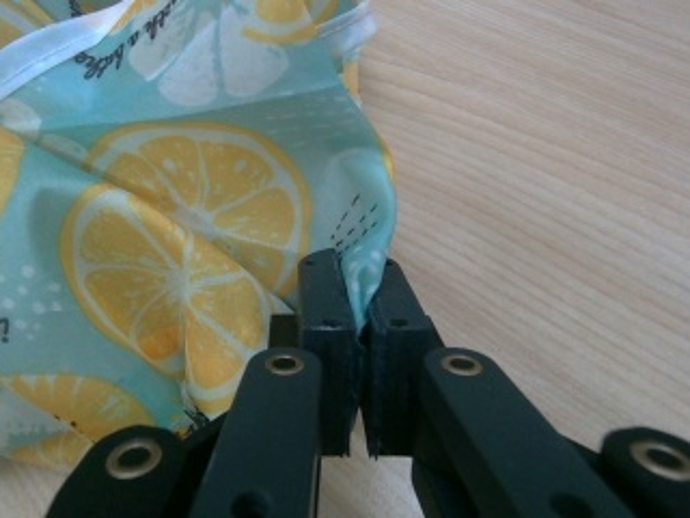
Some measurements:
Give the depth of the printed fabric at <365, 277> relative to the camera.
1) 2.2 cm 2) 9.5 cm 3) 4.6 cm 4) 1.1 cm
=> 2) 9.5 cm
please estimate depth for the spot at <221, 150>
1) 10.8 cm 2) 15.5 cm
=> 2) 15.5 cm
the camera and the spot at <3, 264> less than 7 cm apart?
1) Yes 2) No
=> 2) No
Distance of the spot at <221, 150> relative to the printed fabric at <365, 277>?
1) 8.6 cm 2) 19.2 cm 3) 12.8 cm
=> 1) 8.6 cm
